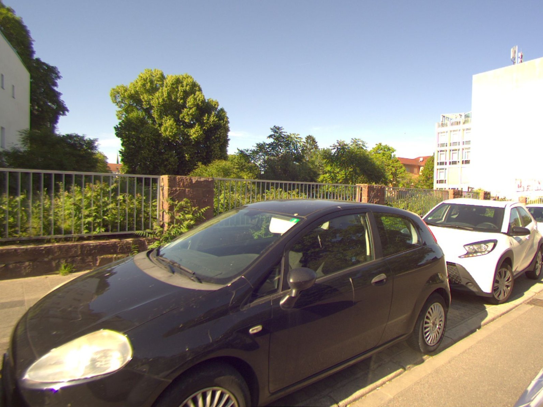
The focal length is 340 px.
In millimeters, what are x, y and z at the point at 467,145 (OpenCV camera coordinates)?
(37781, -10679, 63253)

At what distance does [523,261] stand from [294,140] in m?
21.9

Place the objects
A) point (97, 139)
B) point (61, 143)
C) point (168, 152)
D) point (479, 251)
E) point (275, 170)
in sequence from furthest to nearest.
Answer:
point (168, 152) → point (97, 139) → point (61, 143) → point (275, 170) → point (479, 251)

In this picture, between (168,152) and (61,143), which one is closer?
(61,143)

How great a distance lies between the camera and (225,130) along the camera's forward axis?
2033 inches

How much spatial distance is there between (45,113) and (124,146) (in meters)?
11.5

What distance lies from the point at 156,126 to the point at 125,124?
450cm

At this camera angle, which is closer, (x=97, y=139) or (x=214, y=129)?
(x=97, y=139)

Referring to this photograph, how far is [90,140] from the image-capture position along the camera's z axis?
24.2 meters

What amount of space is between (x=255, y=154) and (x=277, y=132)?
2.34 metres

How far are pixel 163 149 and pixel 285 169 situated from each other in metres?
38.3

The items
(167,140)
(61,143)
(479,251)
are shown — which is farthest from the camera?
(167,140)

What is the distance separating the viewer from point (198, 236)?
10.4 ft

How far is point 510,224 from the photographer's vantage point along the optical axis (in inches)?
211

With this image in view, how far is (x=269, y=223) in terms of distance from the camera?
261 cm

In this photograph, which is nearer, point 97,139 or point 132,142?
point 97,139

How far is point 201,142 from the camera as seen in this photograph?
5076 cm

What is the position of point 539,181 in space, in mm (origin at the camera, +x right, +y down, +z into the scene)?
(39118, -3129, 47673)

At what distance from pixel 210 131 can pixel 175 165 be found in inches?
293

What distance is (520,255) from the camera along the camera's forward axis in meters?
5.38

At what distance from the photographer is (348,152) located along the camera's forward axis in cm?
2508

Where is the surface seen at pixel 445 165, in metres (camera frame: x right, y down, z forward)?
(35.11, -7.43, 66.50)

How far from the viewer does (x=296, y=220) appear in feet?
8.56
